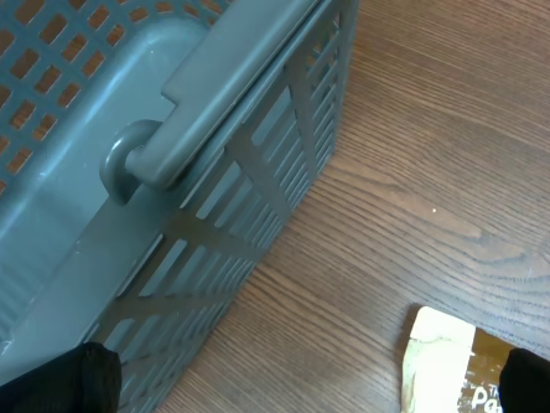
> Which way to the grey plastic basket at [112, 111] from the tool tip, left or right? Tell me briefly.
Left for the grey plastic basket.
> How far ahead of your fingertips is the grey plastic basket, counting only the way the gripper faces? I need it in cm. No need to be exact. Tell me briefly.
33 cm from the fingertips.
